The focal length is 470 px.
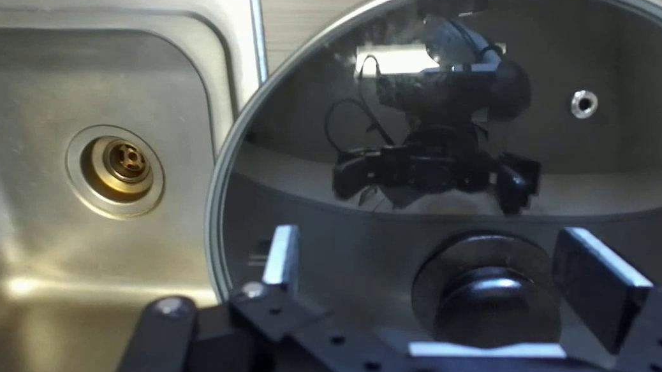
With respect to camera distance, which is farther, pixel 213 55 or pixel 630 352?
pixel 213 55

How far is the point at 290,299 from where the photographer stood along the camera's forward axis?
0.371ft

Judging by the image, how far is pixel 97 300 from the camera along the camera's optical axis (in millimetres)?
625

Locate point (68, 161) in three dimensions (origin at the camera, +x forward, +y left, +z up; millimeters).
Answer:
(567, 316, 29)

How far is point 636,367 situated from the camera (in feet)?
0.275

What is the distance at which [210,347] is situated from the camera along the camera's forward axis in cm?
10.7

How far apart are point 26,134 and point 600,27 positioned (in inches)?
23.15

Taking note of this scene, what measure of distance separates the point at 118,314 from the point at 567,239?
597mm

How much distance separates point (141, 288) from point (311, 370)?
60.4 cm

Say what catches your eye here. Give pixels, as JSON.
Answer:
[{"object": "knob", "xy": [497, 294]}]

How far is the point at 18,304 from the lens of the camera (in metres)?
0.612

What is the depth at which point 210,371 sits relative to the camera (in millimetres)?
110

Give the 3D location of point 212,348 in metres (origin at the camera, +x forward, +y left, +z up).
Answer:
(0.108, 0.027, -0.038)

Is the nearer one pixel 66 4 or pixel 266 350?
pixel 266 350

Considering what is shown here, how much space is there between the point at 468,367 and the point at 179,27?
285 millimetres

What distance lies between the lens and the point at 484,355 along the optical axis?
96 millimetres

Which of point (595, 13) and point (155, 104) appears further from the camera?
point (155, 104)

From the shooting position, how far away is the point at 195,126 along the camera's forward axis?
529 mm
